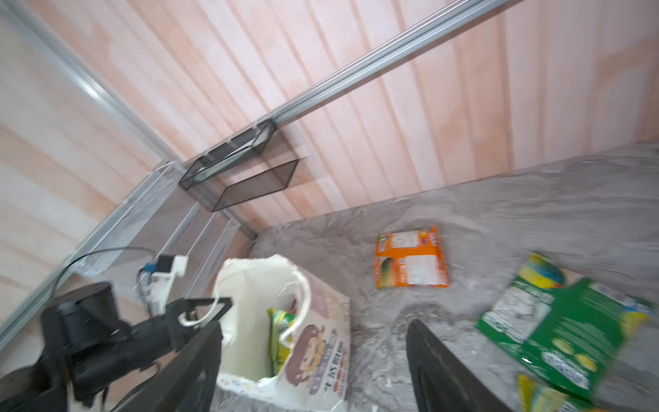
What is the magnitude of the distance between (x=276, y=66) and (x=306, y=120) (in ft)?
0.46

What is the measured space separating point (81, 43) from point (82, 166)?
31.0 cm

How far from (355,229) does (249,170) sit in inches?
15.92

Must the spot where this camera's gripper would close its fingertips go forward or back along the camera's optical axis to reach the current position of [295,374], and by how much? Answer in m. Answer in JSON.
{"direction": "forward", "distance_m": 0.214}

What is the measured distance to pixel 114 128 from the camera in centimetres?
72.2

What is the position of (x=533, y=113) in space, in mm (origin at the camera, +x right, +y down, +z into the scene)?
(436, -168, 460)

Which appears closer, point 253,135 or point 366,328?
point 366,328

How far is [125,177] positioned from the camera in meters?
0.72

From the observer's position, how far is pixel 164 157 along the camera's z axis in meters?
0.81

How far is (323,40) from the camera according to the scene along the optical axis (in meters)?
0.49

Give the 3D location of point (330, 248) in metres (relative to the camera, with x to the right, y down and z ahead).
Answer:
(0.046, 0.134, 0.734)

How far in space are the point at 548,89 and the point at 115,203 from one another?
1083mm

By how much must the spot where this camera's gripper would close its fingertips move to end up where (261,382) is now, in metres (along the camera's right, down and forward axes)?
(-0.068, 0.153, 0.186)

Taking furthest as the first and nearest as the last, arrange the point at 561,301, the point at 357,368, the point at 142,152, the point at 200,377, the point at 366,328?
the point at 142,152
the point at 366,328
the point at 357,368
the point at 561,301
the point at 200,377

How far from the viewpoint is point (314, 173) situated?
0.75 metres

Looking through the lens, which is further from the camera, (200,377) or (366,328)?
(366,328)

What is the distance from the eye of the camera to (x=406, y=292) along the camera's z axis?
1.683ft

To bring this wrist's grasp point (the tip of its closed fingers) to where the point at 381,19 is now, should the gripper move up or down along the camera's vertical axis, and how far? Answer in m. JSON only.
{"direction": "up", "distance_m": 0.374}

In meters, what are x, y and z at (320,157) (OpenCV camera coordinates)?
(0.012, -0.130, 0.694)

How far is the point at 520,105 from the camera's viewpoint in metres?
0.46

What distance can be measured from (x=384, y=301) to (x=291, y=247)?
0.41m

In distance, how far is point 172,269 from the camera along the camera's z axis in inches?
15.49

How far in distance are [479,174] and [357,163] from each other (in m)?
0.31

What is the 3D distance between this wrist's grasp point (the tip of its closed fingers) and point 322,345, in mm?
311

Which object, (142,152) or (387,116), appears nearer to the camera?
(387,116)

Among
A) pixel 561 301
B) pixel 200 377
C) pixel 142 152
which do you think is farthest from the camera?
pixel 142 152

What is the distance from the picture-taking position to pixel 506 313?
0.38 metres
